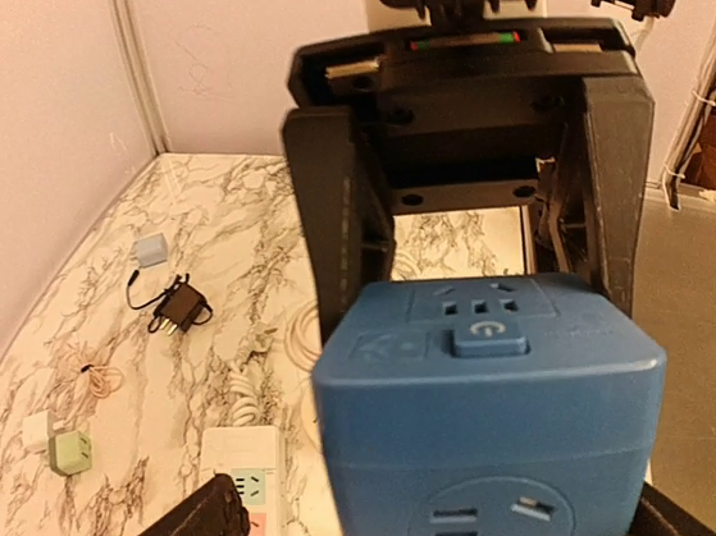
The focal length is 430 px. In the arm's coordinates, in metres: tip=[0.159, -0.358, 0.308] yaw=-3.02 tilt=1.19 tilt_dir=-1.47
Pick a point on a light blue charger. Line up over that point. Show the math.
Light blue charger: at (488, 408)
Where the gripper would land: (422, 502)
Gap right in the image ~ 0.008 m
Gap up in the image ~ 0.003 m
Image right, in the arm's axes = (cos(yaw), sin(yaw)) = (cos(-3.02), sin(-3.02)) = (-0.993, -0.121)
Image up, in the arm's axes = (-sin(yaw), cos(yaw)) = (0.121, -0.993)
Move = gap right * image right + gap up * image up = 0.008 * (-0.993, -0.121) + 0.003 * (0.121, -0.993) = (-0.008, -0.004) m
New position = tip + move = (0.159, -0.358) + (-0.008, -0.004) = (0.151, -0.362) m
Distance to move = sqrt((-0.008)**2 + (-0.004)**2) = 0.009 m
Already lined up (within 0.02 m)? 0.009 < 0.02, so yes
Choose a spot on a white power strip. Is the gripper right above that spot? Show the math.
White power strip: at (246, 453)
Where the gripper would land: (422, 502)
Gap right in the image ~ -0.148 m
Gap up in the image ~ 0.101 m
Image right, in the arm's axes = (cos(yaw), sin(yaw)) = (cos(-3.02), sin(-3.02)) = (-0.993, -0.121)
Image up, in the arm's axes = (-sin(yaw), cos(yaw)) = (0.121, -0.993)
Move = gap right * image right + gap up * image up = -0.148 * (-0.993, -0.121) + 0.101 * (0.121, -0.993) = (0.159, -0.082) m
New position = tip + move = (0.159, -0.358) + (0.159, -0.082) = (0.318, -0.440) m
Distance to move = sqrt(0.159**2 + (-0.082)**2) = 0.179 m
Lined up (within 0.02 m)? 0.179 >= 0.02, so no
